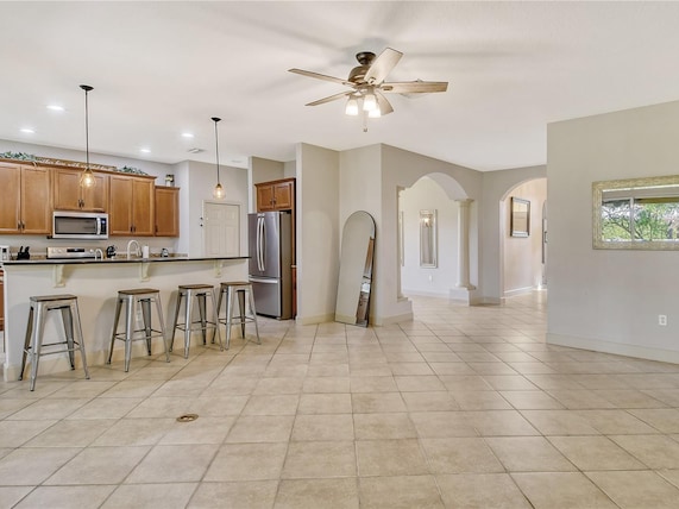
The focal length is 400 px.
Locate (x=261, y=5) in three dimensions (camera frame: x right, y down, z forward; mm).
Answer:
(-495, -1573, 2516)

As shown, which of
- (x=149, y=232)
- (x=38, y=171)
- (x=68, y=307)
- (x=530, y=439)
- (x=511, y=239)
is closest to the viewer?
(x=530, y=439)

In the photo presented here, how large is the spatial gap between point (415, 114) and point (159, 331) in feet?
12.6

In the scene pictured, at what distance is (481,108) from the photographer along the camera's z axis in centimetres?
445

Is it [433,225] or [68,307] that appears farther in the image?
[433,225]

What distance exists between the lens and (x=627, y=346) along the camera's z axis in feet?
14.5

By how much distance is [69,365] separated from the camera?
393cm

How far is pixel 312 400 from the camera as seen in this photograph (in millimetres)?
3161

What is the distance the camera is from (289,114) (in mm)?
4659

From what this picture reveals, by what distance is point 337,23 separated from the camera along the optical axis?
271 cm

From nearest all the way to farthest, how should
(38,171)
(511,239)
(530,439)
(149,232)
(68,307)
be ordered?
(530,439) → (68,307) → (38,171) → (149,232) → (511,239)

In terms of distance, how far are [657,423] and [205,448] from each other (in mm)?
3016

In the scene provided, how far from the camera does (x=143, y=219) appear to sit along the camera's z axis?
712 cm

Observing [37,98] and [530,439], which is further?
[37,98]

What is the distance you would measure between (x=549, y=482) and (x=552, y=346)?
3.13 m

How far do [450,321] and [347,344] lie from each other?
2218mm

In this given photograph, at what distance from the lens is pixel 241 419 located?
2818mm

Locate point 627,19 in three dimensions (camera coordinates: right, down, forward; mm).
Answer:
(1926, -1571, 2655)

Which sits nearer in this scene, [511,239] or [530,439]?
[530,439]

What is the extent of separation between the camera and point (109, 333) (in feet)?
13.8

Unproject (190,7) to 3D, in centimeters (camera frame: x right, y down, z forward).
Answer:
(-95, -158, 255)

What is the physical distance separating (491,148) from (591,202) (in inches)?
81.2

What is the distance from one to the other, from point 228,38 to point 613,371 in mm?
4521
